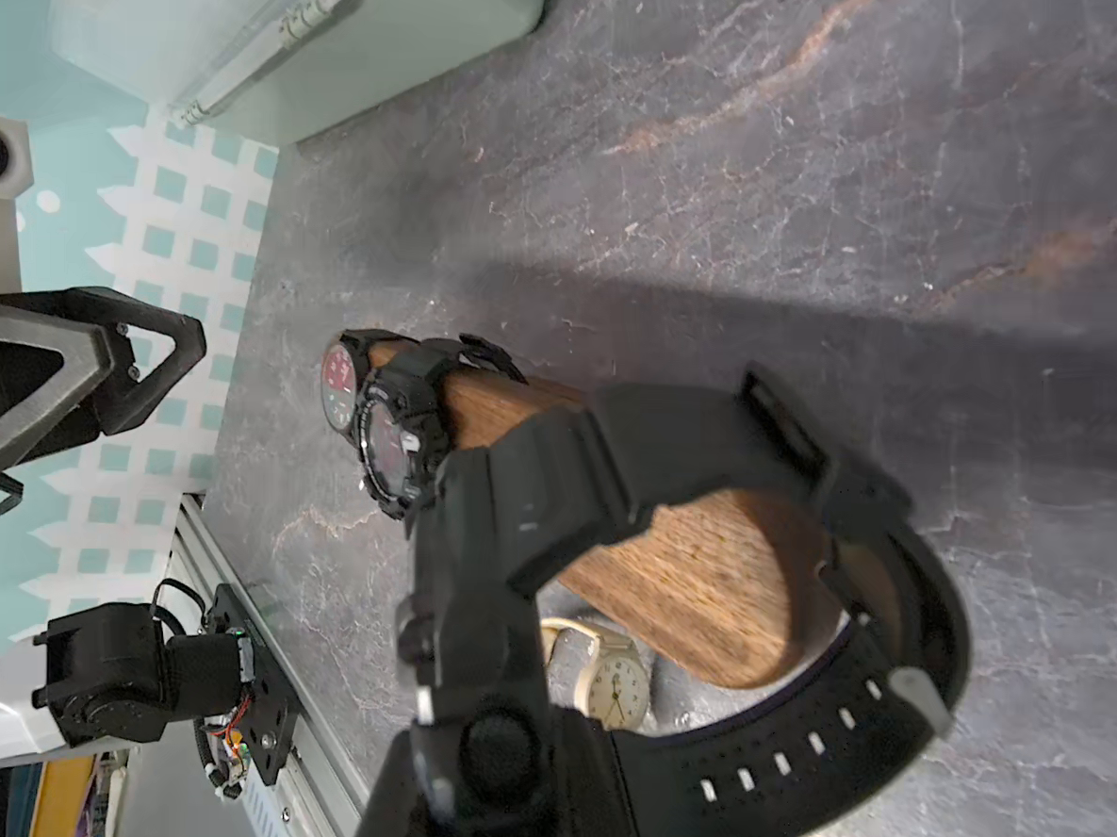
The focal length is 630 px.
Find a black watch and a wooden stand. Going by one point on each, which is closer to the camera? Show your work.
Black watch: pixel (398, 429), depth ≈ 23.3 cm
Wooden stand: pixel (712, 586), depth ≈ 15.1 cm
Compare the depths: 15.1 < 23.3
Answer: wooden stand
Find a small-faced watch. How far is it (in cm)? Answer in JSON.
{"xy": [612, 697], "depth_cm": 24.0}
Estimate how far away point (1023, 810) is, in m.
0.165
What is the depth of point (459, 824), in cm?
6.9
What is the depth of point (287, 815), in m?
0.468
